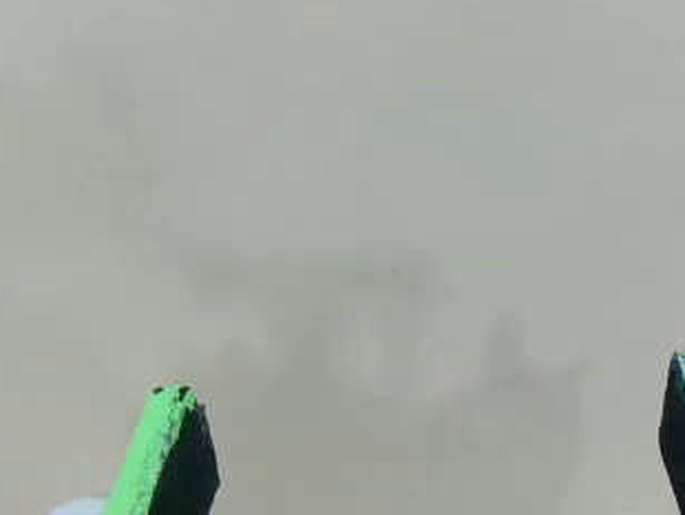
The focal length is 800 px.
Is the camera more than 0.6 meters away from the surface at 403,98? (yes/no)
no

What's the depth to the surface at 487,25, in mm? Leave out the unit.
303

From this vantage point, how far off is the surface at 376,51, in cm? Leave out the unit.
29.9

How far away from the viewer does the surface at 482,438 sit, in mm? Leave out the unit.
292

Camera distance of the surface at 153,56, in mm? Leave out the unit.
294

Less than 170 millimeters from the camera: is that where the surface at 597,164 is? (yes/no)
no

